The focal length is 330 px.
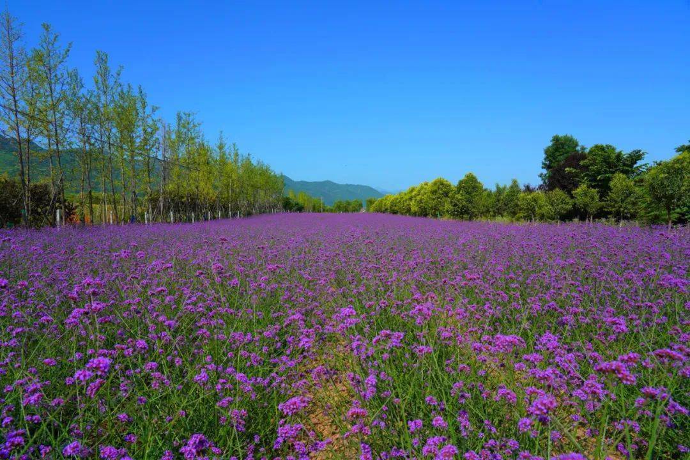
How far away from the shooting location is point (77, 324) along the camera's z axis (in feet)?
9.14

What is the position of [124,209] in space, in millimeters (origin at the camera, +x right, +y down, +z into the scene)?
(-15436, -1411, 23344)

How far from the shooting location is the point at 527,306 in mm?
3480

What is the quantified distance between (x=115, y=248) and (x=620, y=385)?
896 centimetres

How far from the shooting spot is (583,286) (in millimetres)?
4688

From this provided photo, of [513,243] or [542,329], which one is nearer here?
[542,329]

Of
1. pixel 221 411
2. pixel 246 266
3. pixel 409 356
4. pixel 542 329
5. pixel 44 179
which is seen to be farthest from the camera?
pixel 44 179

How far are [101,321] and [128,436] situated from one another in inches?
51.9

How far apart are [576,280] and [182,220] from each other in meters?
30.3

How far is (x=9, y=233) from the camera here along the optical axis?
27.5 feet

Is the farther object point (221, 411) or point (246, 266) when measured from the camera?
point (246, 266)

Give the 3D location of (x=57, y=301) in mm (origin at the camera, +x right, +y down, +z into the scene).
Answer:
(-3072, 769, 3561)

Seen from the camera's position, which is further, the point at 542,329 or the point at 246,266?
the point at 246,266

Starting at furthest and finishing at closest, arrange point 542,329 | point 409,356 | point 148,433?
point 542,329
point 409,356
point 148,433

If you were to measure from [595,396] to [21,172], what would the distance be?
18.0 metres

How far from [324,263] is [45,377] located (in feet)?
14.2

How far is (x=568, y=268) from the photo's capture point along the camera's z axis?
5246 mm

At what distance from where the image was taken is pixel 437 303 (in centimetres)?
409

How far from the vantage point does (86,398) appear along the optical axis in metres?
2.23

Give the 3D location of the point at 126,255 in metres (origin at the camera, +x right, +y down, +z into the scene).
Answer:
(-2.53, 0.29, 3.86)

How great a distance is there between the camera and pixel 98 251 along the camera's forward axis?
6582 millimetres

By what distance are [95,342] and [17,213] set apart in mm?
21348

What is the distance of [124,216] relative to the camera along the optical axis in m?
24.6
